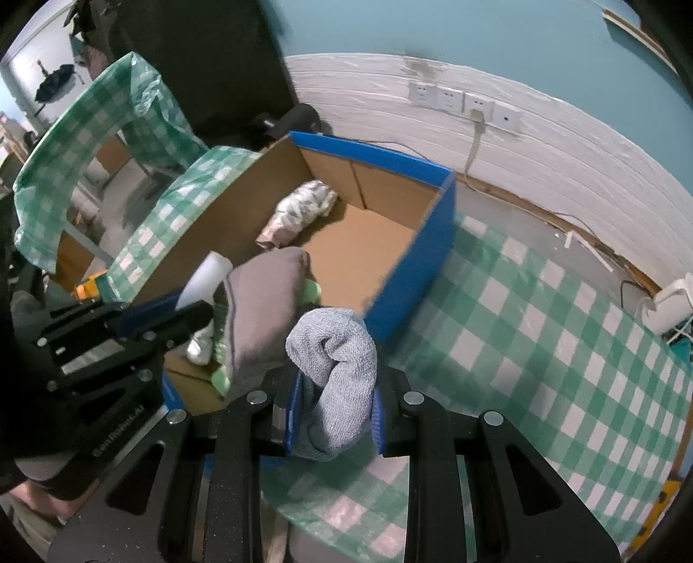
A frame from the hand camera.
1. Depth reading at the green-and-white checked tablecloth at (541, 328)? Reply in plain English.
Looking through the camera, the green-and-white checked tablecloth at (541, 328) is about 23.4 cm away.
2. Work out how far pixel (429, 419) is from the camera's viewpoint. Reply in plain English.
From the viewpoint of this photo, pixel (429, 419) is 6.6 cm away.
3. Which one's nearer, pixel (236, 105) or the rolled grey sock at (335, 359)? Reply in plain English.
In the depth comparison of pixel (236, 105) and the rolled grey sock at (335, 359), the closer one is the rolled grey sock at (335, 359).
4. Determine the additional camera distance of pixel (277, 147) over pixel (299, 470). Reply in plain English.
Along the depth axis, pixel (277, 147) lies beyond pixel (299, 470) by 9.0 cm.
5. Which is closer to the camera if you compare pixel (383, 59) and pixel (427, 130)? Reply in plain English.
Comparing how far pixel (383, 59) and pixel (427, 130) are from the camera, the nearer is pixel (383, 59).
